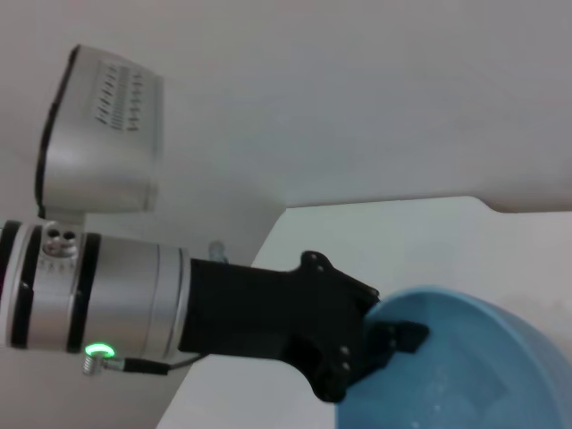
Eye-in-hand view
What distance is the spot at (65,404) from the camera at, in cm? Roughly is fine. That's 104 centimeters.
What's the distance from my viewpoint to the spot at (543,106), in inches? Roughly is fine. The camera is 16 inches from the spot at (543,106).
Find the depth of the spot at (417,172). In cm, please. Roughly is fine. It's roughly 58 centimeters from the lens.
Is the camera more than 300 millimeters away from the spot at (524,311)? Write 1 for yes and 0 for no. 1
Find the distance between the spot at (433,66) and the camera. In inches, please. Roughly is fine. About 17 inches from the camera.
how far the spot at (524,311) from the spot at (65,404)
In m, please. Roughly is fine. Around 0.91 meters.
